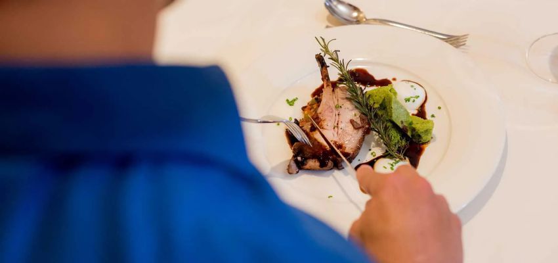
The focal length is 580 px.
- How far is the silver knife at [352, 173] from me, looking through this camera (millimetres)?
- The silver knife at [352, 173] sits about 623 millimetres away.
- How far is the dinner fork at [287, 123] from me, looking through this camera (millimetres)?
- The dinner fork at [287, 123] sits about 650 millimetres away.
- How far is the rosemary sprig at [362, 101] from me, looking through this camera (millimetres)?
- The rosemary sprig at [362, 101] sits about 663 millimetres away.
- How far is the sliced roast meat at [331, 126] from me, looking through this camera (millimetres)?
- The sliced roast meat at [331, 126] sits about 671 millimetres away.
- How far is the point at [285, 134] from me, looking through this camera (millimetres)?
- The point at [285, 134] sits about 674 millimetres away.
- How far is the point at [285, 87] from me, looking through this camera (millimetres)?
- The point at [285, 87] sits about 709 millimetres away.
